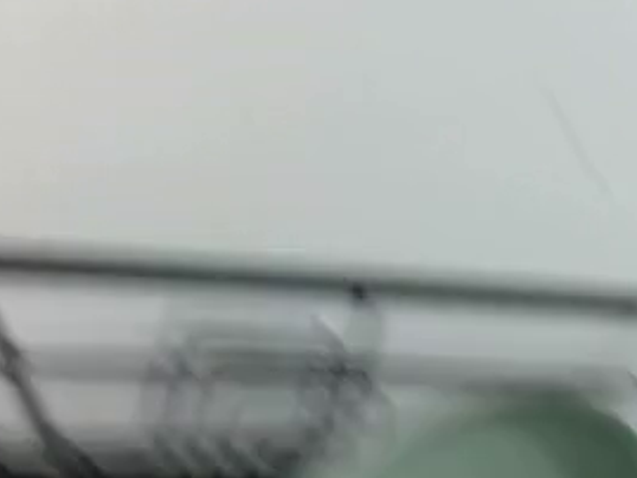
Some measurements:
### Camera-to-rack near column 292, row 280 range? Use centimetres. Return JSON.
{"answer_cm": 71.8}

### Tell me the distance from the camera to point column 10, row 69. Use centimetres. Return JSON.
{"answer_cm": 62.0}

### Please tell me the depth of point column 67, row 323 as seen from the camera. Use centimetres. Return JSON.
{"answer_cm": 68.7}

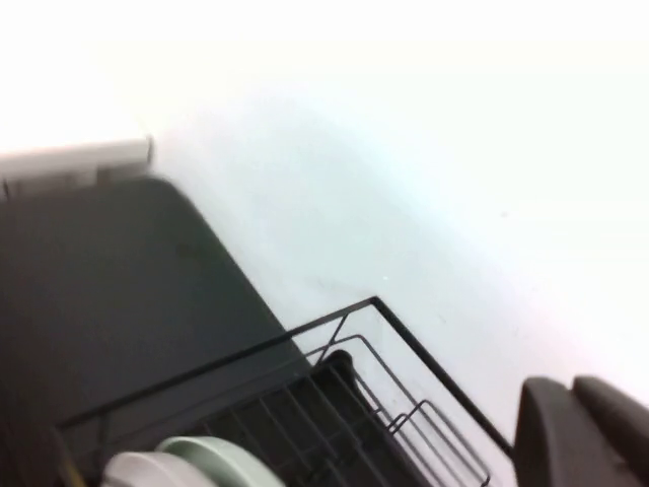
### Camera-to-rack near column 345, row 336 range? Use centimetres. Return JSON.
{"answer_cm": 61.9}

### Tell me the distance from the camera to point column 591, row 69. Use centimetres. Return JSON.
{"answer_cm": 35.5}

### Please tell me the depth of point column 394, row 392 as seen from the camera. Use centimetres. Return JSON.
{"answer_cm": 59.1}

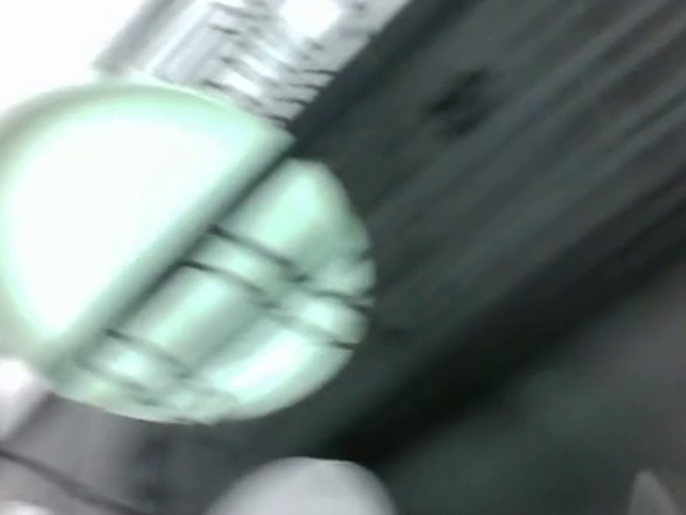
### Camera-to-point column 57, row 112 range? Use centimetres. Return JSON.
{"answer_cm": 43.2}

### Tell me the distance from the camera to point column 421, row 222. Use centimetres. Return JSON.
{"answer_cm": 53.9}

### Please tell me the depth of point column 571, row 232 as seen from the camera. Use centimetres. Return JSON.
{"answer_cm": 44.8}

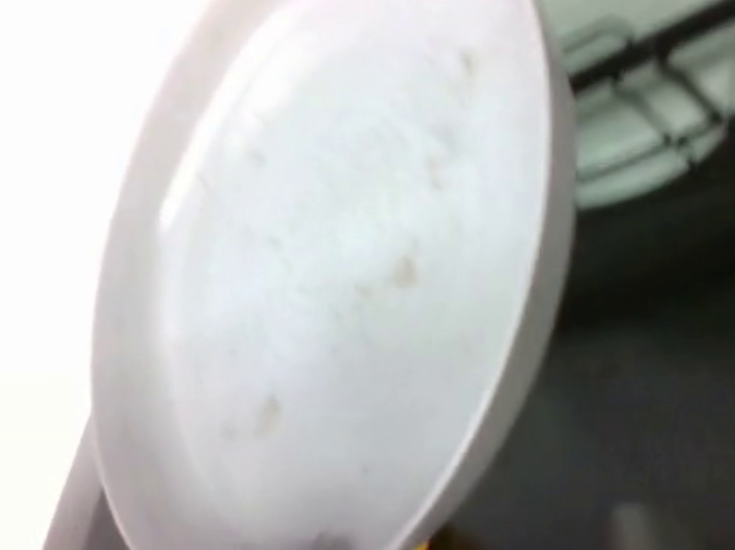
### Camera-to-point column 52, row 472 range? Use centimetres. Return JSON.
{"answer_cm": 78.3}

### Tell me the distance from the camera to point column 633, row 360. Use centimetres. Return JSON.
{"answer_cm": 44.8}

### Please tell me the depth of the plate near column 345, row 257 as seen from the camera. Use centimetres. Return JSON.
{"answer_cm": 26.6}

